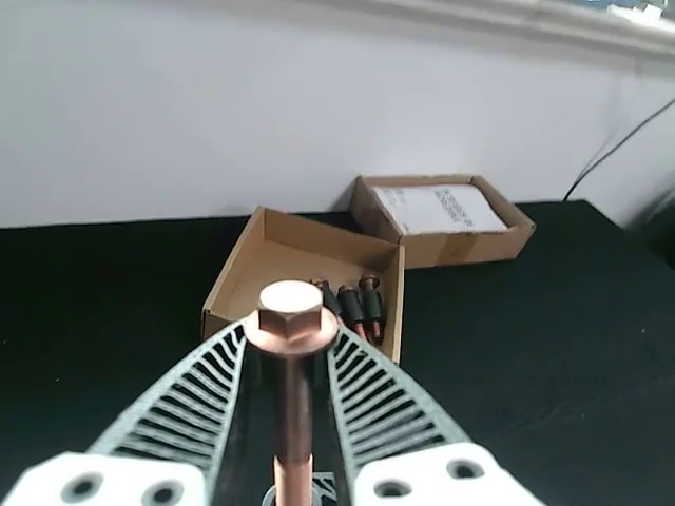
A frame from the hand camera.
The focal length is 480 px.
the copper bolt at pixel (292,357) z distance from camera = 11 cm.
viewer distance to the spot at (227,174) = 49 cm.
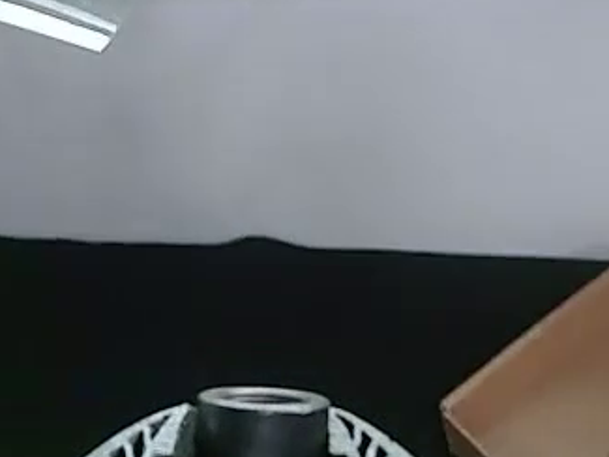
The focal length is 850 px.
the spot at (475,113) z distance from camera = 53 cm.
viewer distance to the spot at (216,227) = 67 cm.
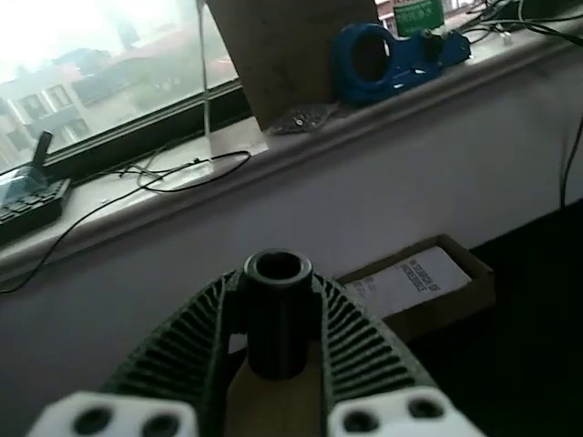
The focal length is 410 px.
the spot at (193,312) z distance from camera = 11 cm.
viewer distance to the dark sleeve at pixel (276,319) = 12 cm.
